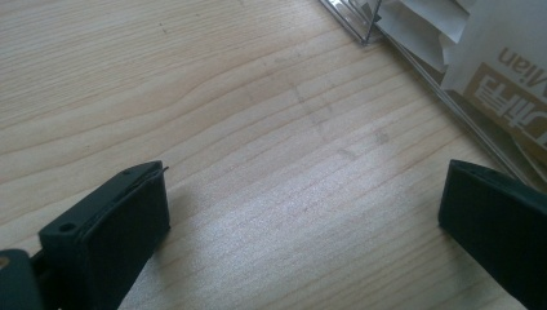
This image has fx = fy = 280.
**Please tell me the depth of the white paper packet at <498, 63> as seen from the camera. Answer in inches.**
3.8 inches

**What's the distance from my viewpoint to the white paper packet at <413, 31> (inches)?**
5.0 inches

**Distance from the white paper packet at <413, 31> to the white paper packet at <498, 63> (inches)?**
1.6 inches

